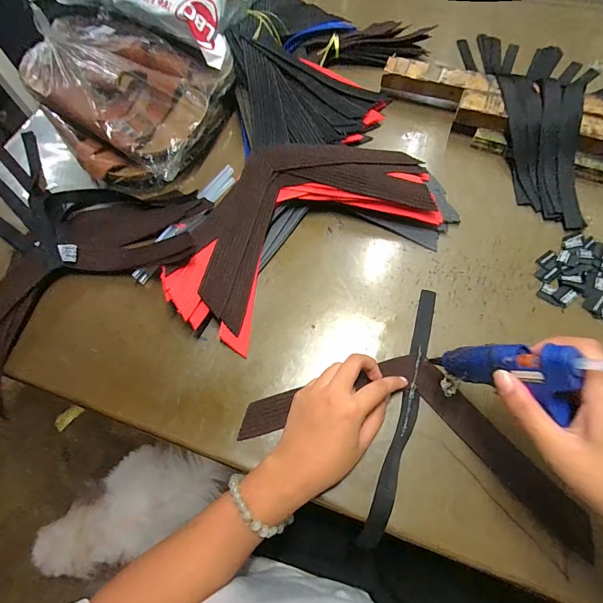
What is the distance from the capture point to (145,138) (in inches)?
17.12

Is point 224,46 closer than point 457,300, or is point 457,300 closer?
point 457,300

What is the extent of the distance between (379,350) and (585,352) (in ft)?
0.564

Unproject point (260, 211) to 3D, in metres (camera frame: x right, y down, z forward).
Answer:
(-0.047, -0.104, 0.401)

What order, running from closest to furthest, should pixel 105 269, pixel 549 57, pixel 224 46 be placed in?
1. pixel 105 269
2. pixel 224 46
3. pixel 549 57

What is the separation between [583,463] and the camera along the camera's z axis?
0.711 feet

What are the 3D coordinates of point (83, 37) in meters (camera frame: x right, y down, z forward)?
(-0.297, -0.358, 0.467)

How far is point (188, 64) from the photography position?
0.444 m

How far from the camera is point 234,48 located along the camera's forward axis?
47.0cm

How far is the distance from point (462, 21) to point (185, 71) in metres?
0.499

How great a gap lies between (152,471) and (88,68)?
0.858 metres

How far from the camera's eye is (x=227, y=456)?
0.331 metres

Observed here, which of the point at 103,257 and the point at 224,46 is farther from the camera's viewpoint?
the point at 224,46

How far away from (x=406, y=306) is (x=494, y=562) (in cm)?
23.8

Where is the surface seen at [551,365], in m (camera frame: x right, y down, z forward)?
(0.168, 0.043, 0.235)

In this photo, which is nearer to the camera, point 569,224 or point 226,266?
point 226,266

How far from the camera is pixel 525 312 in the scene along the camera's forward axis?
37.8cm

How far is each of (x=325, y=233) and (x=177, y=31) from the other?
1.081 ft

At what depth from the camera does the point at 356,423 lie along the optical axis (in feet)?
0.960

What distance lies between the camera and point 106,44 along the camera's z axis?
456mm

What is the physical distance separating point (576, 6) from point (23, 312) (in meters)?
0.961

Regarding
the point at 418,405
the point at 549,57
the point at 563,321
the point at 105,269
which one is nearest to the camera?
the point at 418,405

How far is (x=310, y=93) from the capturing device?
471 mm
